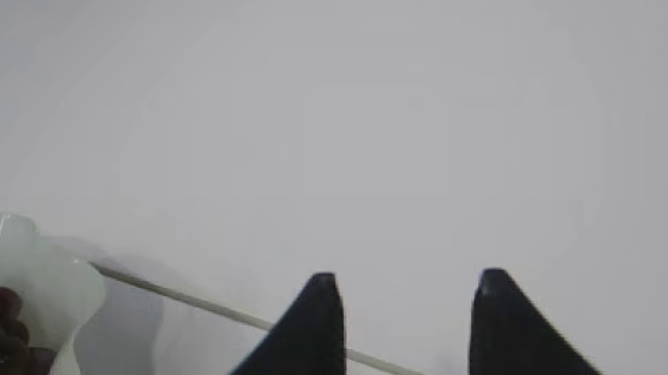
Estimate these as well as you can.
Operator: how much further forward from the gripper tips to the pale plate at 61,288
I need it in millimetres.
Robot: approx. 163 millimetres
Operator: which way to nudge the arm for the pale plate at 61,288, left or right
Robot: left
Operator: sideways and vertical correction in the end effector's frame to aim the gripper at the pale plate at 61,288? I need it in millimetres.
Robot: 153 millimetres left and 114 millimetres down
